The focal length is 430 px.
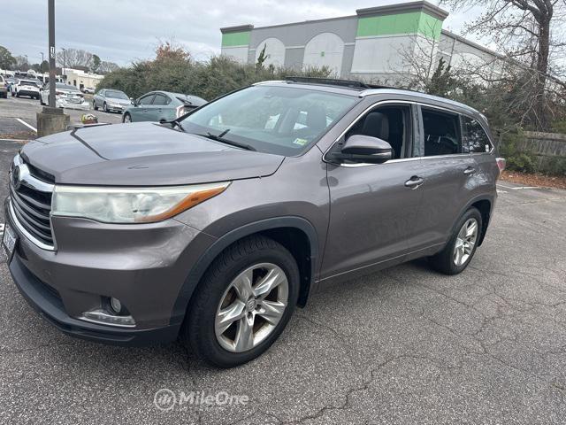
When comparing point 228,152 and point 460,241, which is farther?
point 460,241

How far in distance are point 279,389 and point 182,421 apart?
59cm

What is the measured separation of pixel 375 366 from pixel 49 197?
2.23 meters

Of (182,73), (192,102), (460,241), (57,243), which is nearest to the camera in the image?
(57,243)

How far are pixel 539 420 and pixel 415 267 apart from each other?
2314 mm

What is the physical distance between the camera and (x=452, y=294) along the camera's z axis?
4188 millimetres

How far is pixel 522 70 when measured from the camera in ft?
50.6

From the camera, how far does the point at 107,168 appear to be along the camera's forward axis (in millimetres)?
2238

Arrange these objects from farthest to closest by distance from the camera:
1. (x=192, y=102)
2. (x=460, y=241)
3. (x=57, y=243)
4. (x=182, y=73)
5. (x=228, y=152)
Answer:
(x=182, y=73) → (x=192, y=102) → (x=460, y=241) → (x=228, y=152) → (x=57, y=243)

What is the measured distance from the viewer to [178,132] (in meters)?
3.30

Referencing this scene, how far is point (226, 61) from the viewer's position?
26.1m

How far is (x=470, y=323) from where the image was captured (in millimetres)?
3633

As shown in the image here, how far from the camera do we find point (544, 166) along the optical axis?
1408 centimetres

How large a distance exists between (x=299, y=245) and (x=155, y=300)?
1.02 m

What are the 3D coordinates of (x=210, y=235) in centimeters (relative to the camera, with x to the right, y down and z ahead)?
(-38, 12, 224)

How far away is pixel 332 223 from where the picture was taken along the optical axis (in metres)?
2.87

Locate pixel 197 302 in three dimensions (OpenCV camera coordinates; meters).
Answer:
(-0.46, 0.49, 2.34)

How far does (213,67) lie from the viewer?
2573 centimetres

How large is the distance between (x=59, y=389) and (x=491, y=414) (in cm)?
245

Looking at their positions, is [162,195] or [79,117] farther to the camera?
[79,117]

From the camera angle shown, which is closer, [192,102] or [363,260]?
[363,260]

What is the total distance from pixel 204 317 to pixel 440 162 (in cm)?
262

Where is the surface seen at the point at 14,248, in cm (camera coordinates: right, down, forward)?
(-158, 21, 253)
